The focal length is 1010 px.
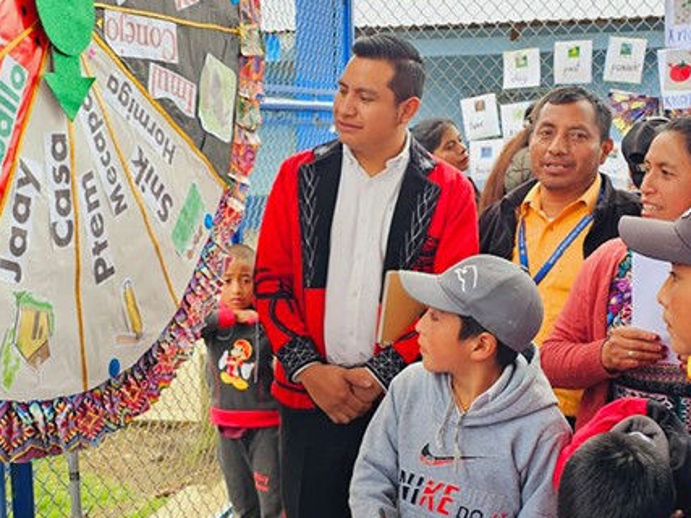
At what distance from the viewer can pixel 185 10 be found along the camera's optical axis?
8.42 ft

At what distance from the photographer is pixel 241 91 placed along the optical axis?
2847mm

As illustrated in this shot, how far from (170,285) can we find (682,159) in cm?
142

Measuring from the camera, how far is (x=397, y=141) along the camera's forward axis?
2891mm

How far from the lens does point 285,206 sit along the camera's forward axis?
9.55 feet

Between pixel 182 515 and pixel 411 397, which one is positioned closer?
pixel 411 397

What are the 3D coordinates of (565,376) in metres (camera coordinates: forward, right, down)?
(2.63, 0.57, 0.31)

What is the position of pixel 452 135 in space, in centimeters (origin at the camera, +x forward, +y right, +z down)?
(450, 47, -55)

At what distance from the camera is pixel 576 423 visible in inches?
112

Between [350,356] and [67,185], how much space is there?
1084mm

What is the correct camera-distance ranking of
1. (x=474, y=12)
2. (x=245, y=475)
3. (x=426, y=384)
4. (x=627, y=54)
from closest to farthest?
(x=426, y=384) → (x=245, y=475) → (x=627, y=54) → (x=474, y=12)

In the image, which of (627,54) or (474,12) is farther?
(474,12)

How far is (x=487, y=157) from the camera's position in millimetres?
6238

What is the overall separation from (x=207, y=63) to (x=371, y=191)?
23.0 inches

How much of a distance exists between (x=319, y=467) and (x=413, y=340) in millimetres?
449

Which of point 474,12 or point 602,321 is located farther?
point 474,12

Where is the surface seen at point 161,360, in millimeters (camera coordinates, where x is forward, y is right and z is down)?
(2390, -441, 242)

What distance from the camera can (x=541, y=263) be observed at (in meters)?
3.20

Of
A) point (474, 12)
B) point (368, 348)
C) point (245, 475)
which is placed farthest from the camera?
point (474, 12)

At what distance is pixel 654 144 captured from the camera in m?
2.85

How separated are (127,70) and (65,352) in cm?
67

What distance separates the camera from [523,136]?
4.22 m

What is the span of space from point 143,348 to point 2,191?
1.98 ft
